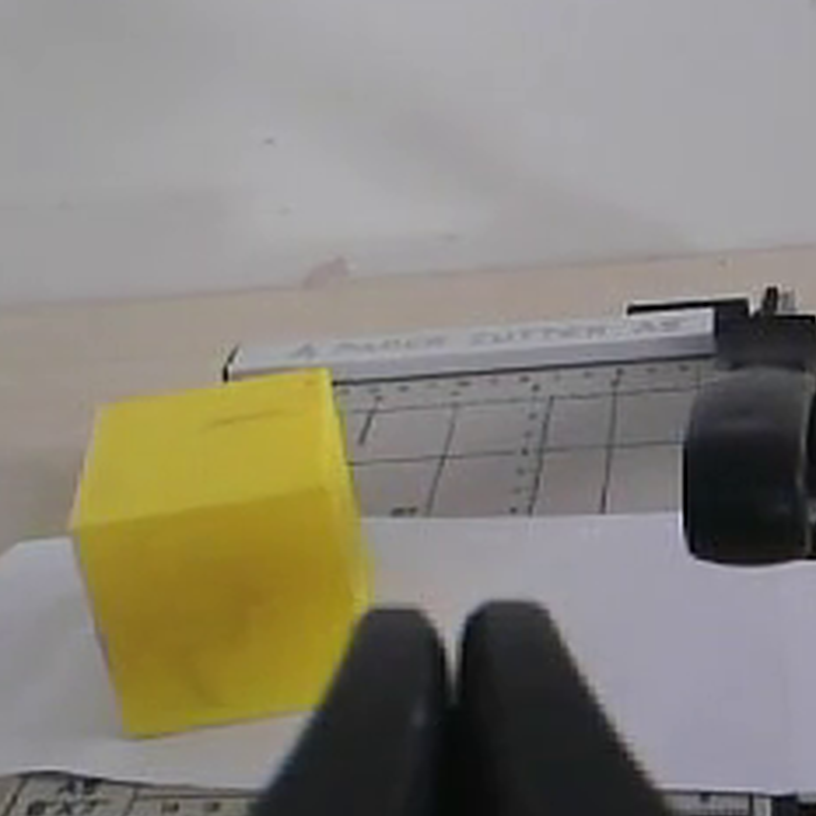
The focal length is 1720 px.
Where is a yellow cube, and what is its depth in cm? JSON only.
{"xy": [211, 523], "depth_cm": 39.1}
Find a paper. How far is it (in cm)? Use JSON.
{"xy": [772, 681], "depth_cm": 39.1}
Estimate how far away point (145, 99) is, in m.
0.710
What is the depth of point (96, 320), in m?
0.739
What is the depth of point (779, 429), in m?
0.247
